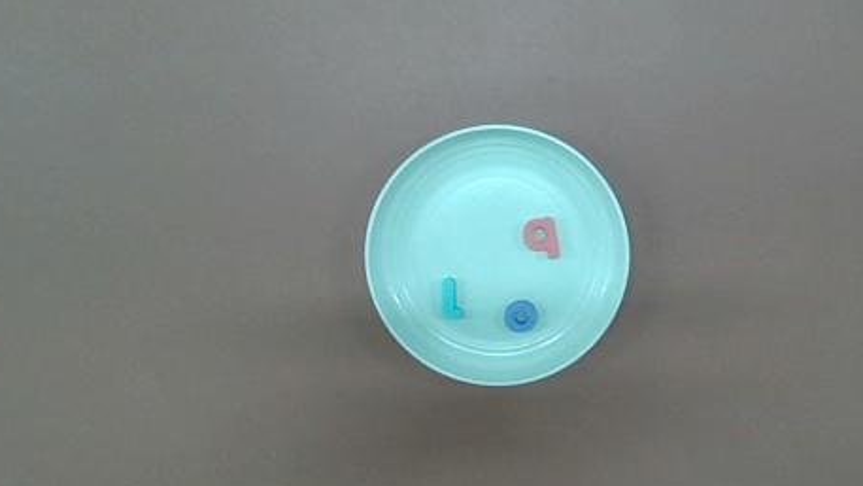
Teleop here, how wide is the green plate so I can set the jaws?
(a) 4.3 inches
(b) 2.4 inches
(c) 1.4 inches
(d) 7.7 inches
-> d
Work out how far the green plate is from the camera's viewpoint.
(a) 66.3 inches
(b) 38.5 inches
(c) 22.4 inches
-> c
